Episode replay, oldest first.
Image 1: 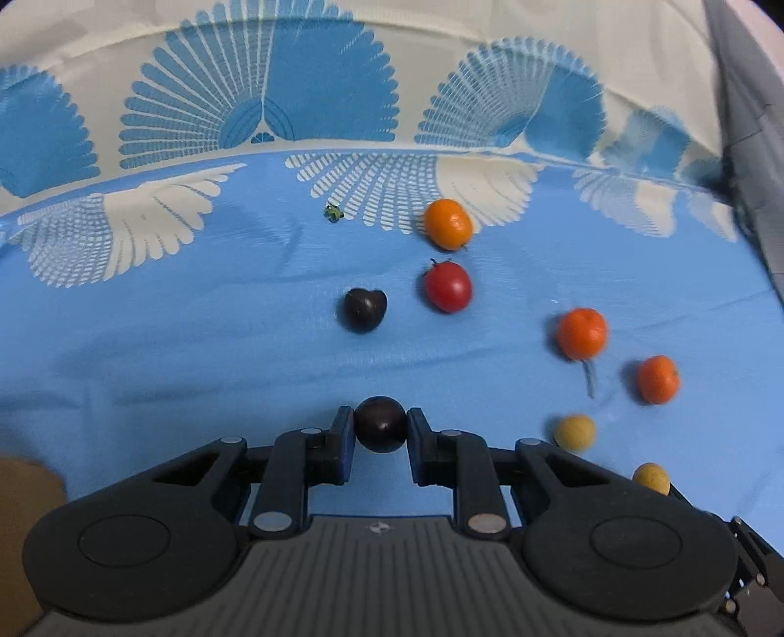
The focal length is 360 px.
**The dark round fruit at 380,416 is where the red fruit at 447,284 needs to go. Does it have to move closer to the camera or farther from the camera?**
Closer.

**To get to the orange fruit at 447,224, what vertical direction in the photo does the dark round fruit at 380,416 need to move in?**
Up.

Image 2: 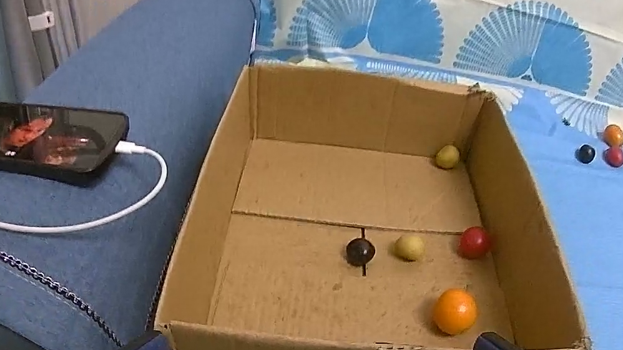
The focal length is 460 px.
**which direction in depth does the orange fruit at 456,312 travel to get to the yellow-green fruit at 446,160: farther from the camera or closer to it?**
Farther.

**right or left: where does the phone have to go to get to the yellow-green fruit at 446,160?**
Right.

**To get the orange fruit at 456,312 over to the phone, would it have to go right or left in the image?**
Left.

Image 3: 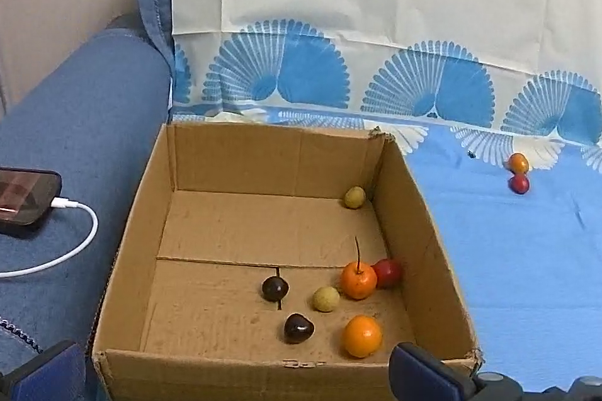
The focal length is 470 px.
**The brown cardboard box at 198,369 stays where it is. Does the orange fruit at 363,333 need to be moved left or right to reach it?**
Left.

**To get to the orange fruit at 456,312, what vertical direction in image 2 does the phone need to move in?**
Down.

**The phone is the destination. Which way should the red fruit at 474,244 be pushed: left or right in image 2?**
Left.

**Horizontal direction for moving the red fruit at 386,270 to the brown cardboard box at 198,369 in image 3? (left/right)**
Left.

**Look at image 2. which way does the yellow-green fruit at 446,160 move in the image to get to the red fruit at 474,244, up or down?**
Down.

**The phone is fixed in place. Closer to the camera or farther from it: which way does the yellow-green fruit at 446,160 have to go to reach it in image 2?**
Closer.

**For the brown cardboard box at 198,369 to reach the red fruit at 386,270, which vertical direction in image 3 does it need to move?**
Up.

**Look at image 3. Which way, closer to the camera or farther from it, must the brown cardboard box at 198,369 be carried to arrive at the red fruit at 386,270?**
Farther.

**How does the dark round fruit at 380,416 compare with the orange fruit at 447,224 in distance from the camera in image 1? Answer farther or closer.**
Closer.

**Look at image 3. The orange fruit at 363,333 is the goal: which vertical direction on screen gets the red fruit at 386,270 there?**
Down.

